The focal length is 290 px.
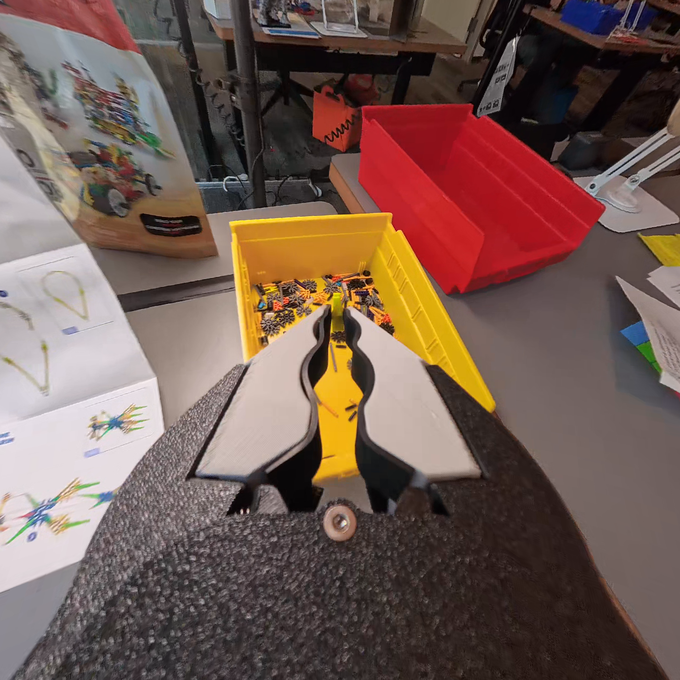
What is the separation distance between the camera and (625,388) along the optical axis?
1.135 ft

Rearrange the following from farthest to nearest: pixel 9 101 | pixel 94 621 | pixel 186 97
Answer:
pixel 186 97, pixel 9 101, pixel 94 621

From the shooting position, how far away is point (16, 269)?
10.07 inches

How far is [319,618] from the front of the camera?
0.041 meters

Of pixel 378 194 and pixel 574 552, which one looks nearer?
pixel 574 552

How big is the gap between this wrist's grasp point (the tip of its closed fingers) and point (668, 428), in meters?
0.428

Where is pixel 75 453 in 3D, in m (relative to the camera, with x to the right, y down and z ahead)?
(-0.260, 0.112, 0.281)

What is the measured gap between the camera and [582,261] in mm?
468

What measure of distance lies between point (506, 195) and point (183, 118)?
2.380m

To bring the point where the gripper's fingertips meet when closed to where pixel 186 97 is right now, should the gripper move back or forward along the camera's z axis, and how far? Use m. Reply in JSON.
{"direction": "forward", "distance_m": 1.951}

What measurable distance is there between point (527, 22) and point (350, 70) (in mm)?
1787

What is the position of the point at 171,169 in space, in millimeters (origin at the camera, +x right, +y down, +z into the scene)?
(-186, -188, 314)

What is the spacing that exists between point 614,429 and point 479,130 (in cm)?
47.3

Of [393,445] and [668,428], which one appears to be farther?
[668,428]

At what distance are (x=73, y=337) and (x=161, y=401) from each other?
10.4 centimetres

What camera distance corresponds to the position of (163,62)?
7.705ft

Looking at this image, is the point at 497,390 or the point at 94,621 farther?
the point at 497,390

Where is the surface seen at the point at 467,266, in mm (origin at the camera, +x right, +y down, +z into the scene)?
(146, -84, 326)

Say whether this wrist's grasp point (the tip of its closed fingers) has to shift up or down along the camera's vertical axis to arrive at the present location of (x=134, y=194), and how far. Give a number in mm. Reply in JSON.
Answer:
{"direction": "up", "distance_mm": 159}

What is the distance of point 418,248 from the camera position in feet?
1.317

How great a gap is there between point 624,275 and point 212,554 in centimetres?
65.3

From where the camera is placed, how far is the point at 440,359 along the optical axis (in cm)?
32.3

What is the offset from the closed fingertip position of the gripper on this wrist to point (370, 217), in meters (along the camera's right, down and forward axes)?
(0.041, -0.150, 0.230)

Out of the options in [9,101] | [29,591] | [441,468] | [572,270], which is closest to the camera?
[441,468]

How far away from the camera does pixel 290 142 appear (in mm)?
1994

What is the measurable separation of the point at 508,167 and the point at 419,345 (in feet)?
1.095

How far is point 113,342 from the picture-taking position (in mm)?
296
